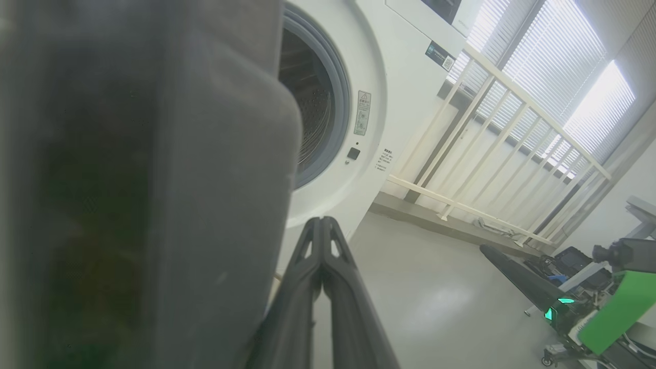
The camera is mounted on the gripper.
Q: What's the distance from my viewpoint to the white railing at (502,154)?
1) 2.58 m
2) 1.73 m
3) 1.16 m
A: 2
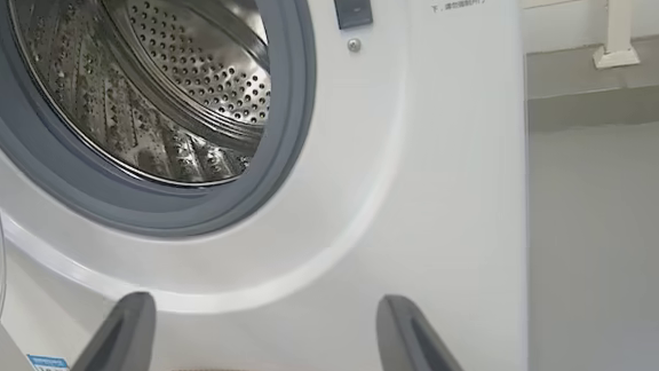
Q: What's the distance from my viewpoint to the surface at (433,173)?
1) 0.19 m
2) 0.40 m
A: 2
